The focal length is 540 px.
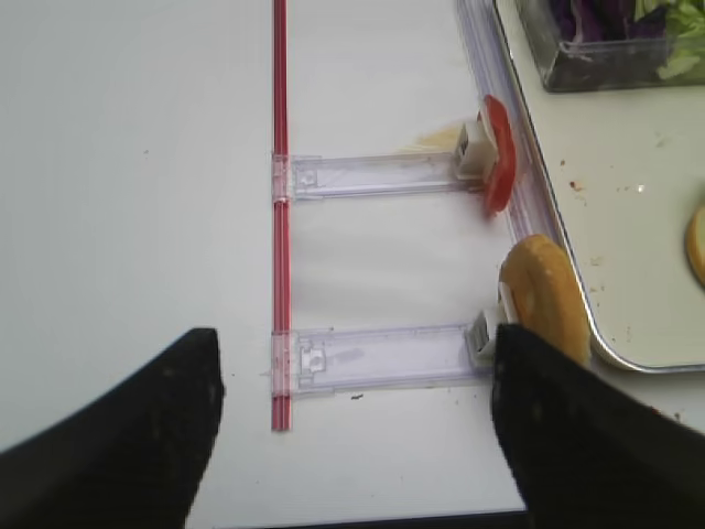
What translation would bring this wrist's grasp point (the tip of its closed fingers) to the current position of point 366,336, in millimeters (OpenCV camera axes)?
(7, 33, 215)

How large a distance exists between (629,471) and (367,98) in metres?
0.39

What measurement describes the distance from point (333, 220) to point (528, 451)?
0.930ft

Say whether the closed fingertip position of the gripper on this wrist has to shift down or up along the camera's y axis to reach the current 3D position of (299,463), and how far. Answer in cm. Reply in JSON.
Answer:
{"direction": "down", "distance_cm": 9.6}

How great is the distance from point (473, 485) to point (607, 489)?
0.801 feet

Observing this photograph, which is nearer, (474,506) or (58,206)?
(474,506)

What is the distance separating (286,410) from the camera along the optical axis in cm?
31.4

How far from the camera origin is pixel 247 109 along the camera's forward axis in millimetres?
429

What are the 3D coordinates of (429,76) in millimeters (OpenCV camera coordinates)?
(62, -134, 447)

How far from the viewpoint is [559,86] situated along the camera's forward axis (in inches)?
17.15

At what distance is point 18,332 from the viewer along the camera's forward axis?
13.25 inches

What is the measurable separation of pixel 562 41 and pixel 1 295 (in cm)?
43.2

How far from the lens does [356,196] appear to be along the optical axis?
388 millimetres

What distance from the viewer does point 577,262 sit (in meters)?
0.36

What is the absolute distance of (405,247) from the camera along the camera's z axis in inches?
14.47

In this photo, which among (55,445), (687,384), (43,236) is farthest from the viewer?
(43,236)

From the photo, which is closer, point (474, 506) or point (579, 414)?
point (579, 414)

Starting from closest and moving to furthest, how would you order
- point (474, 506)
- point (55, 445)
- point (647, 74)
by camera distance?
point (55, 445) → point (474, 506) → point (647, 74)

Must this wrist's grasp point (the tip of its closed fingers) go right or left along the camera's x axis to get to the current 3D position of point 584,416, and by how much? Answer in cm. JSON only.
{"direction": "right", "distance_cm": 3.3}

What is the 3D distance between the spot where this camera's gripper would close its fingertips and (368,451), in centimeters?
20.4

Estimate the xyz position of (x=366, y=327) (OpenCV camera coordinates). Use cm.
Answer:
(0.8, 5.6, 33.9)

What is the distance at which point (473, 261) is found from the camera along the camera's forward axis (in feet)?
1.19

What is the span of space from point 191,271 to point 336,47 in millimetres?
233

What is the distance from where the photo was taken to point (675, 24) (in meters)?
0.43

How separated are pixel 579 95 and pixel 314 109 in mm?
213

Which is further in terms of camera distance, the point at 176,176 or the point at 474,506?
the point at 176,176

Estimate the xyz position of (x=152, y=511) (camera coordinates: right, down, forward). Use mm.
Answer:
(-33, 44, 88)
